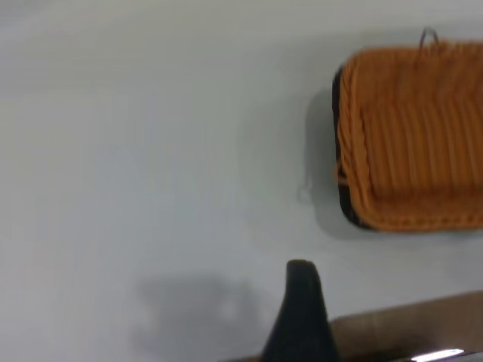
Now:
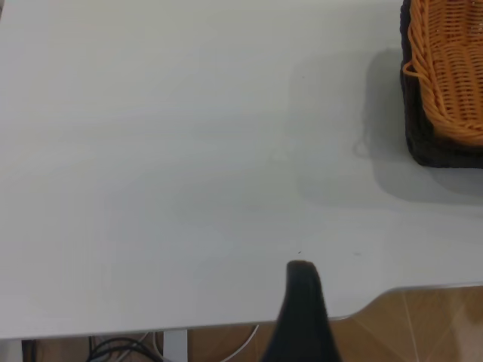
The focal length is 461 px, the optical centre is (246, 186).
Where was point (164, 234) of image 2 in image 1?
[128, 317]
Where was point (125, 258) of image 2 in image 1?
[95, 345]
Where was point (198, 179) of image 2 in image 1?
[152, 255]
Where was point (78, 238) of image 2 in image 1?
[48, 331]
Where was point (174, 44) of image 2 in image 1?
[109, 100]
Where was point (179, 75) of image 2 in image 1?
[120, 139]
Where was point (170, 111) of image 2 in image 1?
[116, 182]
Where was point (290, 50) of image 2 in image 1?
[228, 98]
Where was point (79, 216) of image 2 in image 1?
[45, 309]
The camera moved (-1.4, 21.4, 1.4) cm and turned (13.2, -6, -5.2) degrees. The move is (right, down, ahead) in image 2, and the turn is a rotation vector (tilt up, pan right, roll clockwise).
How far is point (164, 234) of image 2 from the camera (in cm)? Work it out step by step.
Match in image 1: (128, 317)
Lens distortion: small
Corrected for the turn = (128, 317) rotated by (-13.2, 6, 5.2) degrees = (153, 427)
Shift in y = 427 - 234 = 193 px
Pixels from centre = 427 - 186 = 241 px
Depth = (focal length * move down - pixels from centre * move ahead) / shift = (461 * 21.4 - 241 * 1.4) / 193 = (9865.4 - 337.4) / 193 = 9528 / 193 = 49.4 cm
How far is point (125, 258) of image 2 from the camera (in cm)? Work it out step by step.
Match in image 1: (95, 345)
Lens distortion: small
Corrected for the turn = (95, 345) rotated by (-13.2, 6, 5.2) degrees = (114, 455)
Shift in y = 455 - 258 = 197 px
Pixels from centre = 455 - 186 = 269 px
Depth = (focal length * move down - pixels from centre * move ahead) / shift = (461 * 21.4 - 269 * 1.4) / 197 = (9865.4 - 376.6) / 197 = 9488.8 / 197 = 48.2 cm
